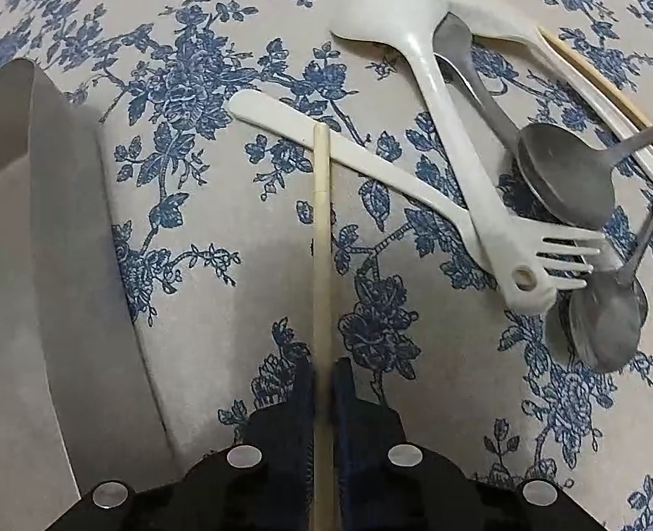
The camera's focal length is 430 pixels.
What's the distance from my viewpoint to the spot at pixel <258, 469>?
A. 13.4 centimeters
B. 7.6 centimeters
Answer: B
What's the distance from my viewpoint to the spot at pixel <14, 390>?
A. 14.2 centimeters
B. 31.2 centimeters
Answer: A
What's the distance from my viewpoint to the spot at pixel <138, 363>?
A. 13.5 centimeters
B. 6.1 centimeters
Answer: A
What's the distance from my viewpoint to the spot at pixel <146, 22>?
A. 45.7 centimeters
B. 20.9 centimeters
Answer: B
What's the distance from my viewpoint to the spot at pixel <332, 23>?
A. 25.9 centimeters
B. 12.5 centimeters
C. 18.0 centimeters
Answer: C
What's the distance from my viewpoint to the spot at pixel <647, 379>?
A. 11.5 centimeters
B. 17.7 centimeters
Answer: A
